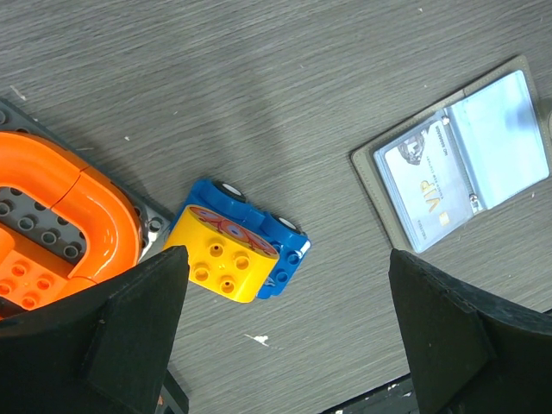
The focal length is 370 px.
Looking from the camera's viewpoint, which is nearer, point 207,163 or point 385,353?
point 207,163

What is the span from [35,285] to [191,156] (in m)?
0.128

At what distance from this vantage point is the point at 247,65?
0.256m

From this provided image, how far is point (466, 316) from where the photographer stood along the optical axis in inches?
3.17

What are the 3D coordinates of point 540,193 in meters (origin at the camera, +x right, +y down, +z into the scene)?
(0.238, -0.012, 0.321)

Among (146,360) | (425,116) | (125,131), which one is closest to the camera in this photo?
(146,360)

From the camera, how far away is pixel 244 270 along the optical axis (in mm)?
210

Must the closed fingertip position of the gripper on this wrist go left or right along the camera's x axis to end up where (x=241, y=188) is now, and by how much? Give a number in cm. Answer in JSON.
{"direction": "left", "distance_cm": 3.0}

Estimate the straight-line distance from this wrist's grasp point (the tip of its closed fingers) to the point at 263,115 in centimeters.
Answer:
14.5

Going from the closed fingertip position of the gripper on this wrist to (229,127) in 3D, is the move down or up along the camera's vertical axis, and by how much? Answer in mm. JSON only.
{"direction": "up", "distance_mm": 75}

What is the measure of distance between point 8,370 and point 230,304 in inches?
9.89

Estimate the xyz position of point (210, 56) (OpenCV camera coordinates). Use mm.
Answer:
(-44, -101, 251)

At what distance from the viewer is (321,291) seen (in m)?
0.312

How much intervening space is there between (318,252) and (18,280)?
0.206m

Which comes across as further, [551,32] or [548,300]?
[548,300]

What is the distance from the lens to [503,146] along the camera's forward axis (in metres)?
0.290

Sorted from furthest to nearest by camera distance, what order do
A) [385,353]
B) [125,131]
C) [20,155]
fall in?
[385,353]
[125,131]
[20,155]

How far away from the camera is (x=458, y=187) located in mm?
291

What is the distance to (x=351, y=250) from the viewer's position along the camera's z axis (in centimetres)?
30.6

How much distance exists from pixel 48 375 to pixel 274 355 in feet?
0.910

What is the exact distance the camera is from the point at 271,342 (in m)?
0.318

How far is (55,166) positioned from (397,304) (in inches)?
8.27

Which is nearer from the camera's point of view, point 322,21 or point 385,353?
point 322,21

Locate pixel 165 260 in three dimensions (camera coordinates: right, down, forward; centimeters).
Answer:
(-3.7, 1.8, 12.5)

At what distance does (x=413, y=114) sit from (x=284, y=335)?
0.687 feet

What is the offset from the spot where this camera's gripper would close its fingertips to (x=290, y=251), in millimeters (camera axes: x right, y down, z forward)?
(6, 14, 122)

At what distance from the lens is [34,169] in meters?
0.229
